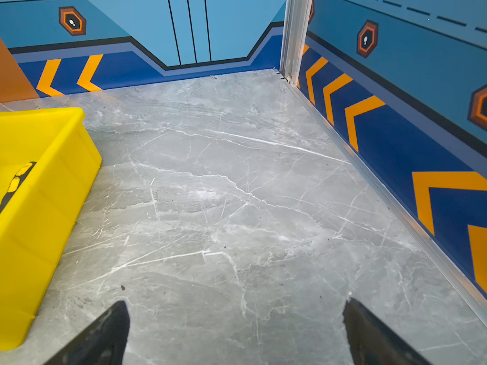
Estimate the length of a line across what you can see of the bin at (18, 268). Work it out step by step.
Real size ≈ 24.5 cm
Edges: (17, 112), (17, 346)
Size in pixels = 346 - 112 = 234 px
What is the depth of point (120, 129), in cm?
37.6
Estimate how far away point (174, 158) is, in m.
0.32
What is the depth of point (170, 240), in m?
0.24
